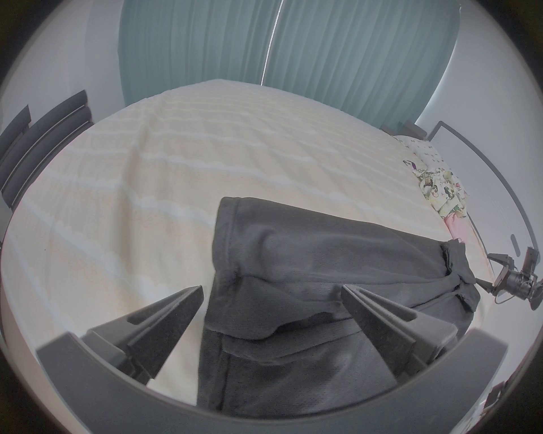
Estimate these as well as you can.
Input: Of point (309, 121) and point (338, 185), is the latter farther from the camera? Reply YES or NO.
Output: NO.
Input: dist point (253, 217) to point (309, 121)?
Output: 43.7 cm.
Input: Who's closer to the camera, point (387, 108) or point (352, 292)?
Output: Point (352, 292).
